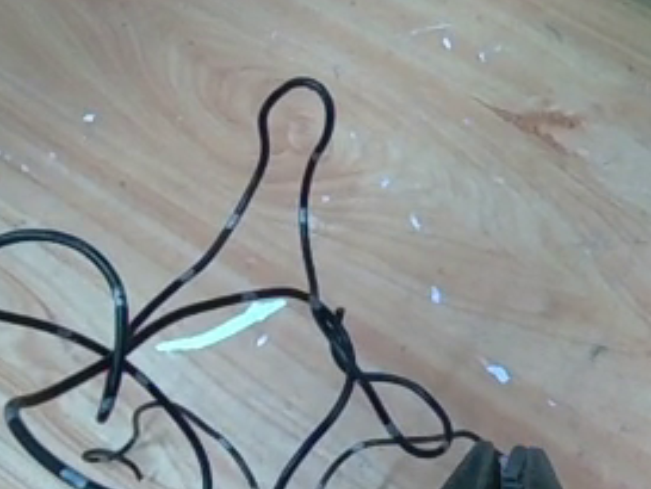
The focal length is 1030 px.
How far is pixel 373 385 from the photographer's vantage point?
0.260m

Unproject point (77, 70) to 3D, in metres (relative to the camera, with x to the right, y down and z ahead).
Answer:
(-0.066, -0.047, 0.311)

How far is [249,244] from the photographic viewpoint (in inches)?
11.05

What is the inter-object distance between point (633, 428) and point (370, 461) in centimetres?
6.5

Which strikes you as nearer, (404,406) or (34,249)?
(404,406)

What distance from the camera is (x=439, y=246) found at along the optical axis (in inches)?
10.64

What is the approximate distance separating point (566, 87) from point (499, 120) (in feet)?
0.069

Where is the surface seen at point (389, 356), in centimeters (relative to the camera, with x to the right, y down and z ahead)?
(1.7, 2.8, 26.2)

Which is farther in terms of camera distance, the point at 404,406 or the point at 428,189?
the point at 428,189

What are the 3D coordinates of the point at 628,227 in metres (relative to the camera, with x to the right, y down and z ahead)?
(0.079, -0.005, 0.262)

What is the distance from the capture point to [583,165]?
0.889ft

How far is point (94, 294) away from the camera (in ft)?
0.932

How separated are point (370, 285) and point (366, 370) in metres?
0.023

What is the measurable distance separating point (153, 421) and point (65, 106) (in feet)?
0.309

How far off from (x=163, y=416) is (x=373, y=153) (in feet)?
0.286

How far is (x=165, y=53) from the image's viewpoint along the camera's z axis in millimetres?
308

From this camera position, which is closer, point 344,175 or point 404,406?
point 404,406

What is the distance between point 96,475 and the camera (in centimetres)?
26.5

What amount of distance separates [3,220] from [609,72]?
16.7 centimetres

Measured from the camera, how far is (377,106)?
0.948 ft

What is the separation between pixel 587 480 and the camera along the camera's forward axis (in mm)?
240
